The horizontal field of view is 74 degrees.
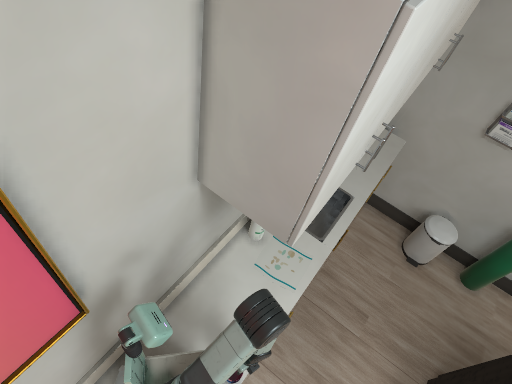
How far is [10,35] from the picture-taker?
0.371 meters

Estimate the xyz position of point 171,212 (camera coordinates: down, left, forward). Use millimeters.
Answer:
(58, 238, 960)

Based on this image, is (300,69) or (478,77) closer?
(300,69)

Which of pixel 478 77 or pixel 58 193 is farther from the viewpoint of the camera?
pixel 478 77

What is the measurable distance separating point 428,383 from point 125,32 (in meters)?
2.579

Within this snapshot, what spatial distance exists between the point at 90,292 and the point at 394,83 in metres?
0.838

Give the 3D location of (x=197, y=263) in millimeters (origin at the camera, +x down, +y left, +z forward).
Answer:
(298, 244, 1421)

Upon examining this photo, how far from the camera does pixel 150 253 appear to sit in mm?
1003

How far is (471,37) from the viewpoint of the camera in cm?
185.5

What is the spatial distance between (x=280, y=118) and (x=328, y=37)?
0.595 ft

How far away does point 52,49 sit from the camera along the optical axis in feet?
1.371

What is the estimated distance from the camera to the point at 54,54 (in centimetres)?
42.3

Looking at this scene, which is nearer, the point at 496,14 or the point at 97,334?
the point at 97,334

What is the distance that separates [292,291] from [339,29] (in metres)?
1.242

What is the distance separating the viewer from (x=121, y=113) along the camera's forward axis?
22.71 inches

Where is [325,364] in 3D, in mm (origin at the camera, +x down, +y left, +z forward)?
(1099, -443, 2175)

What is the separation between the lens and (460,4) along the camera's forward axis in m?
0.862

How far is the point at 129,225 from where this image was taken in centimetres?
81.1

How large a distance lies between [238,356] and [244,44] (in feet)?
2.083

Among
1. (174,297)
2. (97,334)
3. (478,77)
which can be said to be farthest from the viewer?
(478,77)

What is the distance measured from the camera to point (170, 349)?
1304 mm

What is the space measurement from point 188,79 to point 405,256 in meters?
2.584

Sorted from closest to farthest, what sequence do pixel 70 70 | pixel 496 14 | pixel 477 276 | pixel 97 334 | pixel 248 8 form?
pixel 70 70 → pixel 248 8 → pixel 97 334 → pixel 496 14 → pixel 477 276
